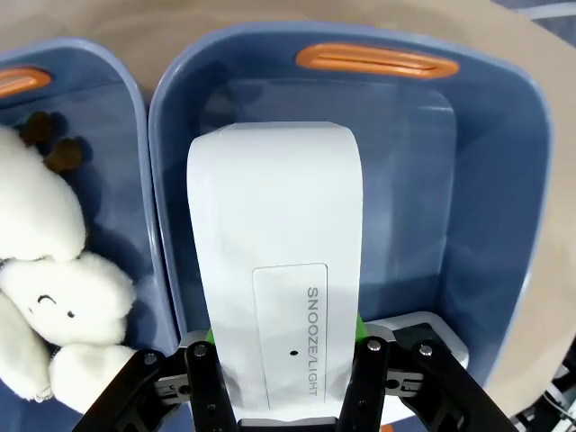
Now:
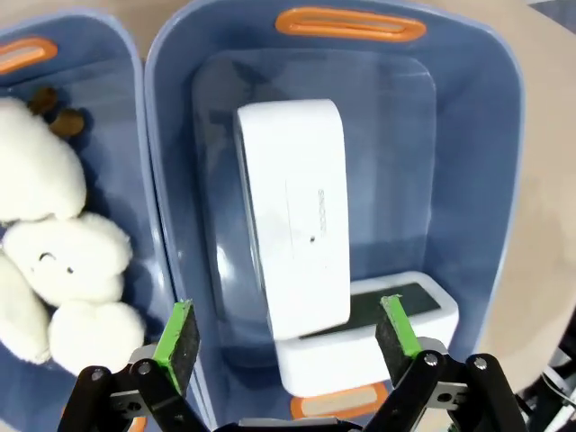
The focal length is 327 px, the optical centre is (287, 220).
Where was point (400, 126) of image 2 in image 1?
[419, 163]
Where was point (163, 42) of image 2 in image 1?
[168, 86]
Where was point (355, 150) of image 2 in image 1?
[371, 189]
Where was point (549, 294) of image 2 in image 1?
[553, 320]
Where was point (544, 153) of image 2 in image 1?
[557, 183]
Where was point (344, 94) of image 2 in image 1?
[362, 125]
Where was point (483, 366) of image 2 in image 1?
on the gripper
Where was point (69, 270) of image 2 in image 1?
[70, 314]
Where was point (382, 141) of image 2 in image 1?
[399, 179]
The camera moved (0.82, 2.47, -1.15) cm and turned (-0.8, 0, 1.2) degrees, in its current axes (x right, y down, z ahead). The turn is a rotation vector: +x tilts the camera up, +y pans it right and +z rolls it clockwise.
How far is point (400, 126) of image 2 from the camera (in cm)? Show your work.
Same point in image 1: (419, 163)
Lens distortion: too large to triangulate
Depth by eye: about 22.7 cm
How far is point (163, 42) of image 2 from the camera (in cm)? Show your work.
Same point in image 1: (168, 86)
Lens distortion: too large to triangulate
Depth by eye: about 10.9 cm
